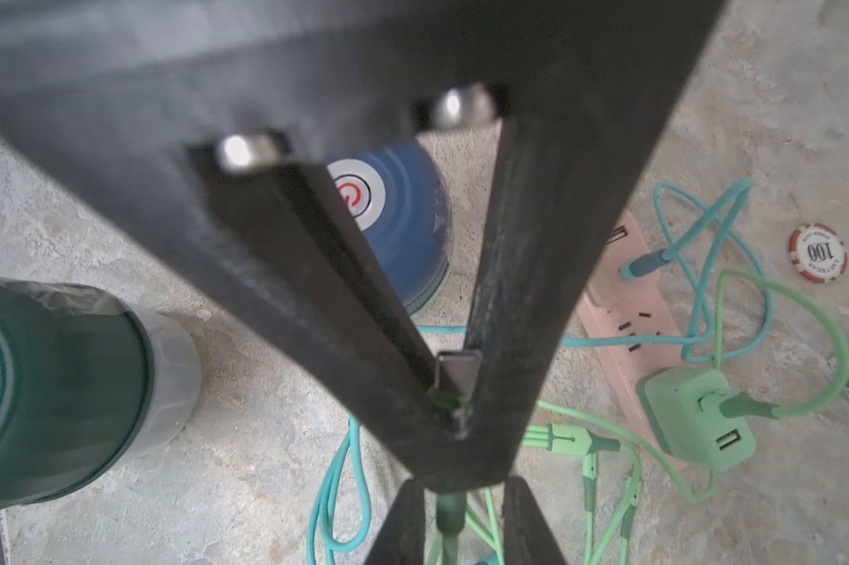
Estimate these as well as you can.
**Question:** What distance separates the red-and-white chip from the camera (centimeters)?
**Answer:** Its depth is about 30.8 cm.

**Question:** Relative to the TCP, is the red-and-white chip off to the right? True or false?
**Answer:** True

